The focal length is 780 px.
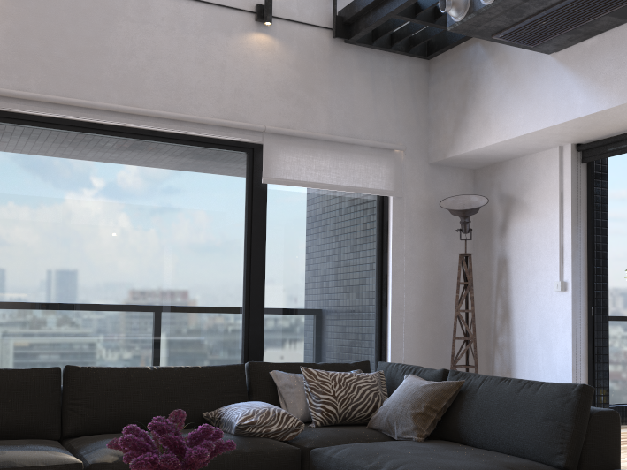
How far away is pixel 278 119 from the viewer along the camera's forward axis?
5051mm

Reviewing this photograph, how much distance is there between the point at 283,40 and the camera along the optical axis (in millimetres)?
5119

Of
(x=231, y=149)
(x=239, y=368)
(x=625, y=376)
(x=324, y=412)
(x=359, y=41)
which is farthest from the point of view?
(x=625, y=376)

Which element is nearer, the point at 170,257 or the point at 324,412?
the point at 324,412

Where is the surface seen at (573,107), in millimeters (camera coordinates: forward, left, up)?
(4238, -1418, 697)

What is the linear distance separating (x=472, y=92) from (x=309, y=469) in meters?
2.72

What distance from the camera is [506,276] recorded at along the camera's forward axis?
526 centimetres

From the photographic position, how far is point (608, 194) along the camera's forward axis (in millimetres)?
41454

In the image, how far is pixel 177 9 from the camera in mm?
4833

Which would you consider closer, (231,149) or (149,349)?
(149,349)

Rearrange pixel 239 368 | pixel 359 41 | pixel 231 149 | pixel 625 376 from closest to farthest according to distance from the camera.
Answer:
pixel 239 368
pixel 231 149
pixel 359 41
pixel 625 376

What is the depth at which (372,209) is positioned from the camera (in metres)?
5.38

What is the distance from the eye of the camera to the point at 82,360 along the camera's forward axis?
177 inches

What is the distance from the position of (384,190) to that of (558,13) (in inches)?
71.9

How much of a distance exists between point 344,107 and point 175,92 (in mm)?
1140

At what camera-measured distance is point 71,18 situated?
179 inches

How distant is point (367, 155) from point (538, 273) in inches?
54.0

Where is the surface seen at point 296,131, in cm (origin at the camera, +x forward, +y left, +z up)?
(505, 11, 66)

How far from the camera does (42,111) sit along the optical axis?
174 inches

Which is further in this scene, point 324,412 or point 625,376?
point 625,376

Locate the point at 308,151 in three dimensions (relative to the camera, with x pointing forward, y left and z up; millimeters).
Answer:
(5109, 32, 539)

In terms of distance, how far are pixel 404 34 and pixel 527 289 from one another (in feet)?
6.14

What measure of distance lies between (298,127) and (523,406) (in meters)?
2.50
